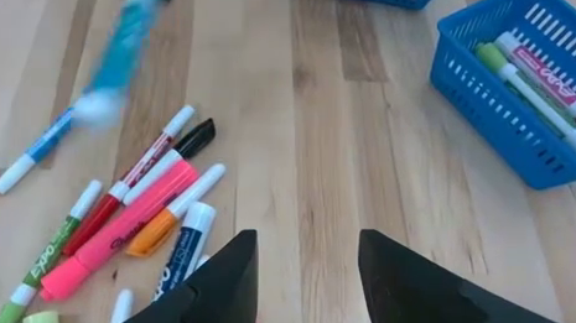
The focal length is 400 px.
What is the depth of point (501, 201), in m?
0.300
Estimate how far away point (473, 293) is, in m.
0.069
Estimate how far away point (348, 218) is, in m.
0.286
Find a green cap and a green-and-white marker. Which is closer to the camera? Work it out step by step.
Green cap: pixel (496, 60), depth ≈ 34.8 cm
Green-and-white marker: pixel (14, 308), depth ≈ 23.6 cm
Compare the depths: 23.6 < 34.8
Closer to the camera: green-and-white marker
